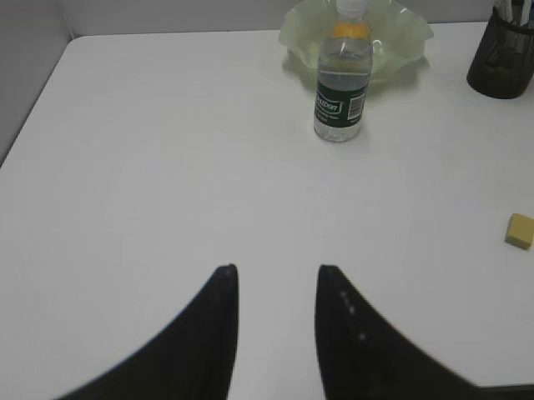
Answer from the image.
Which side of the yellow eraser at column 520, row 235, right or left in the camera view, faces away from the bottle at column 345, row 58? right
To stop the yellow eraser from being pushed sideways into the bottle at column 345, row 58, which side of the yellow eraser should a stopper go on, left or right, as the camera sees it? left
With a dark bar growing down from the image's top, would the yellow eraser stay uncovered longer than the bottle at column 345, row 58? yes
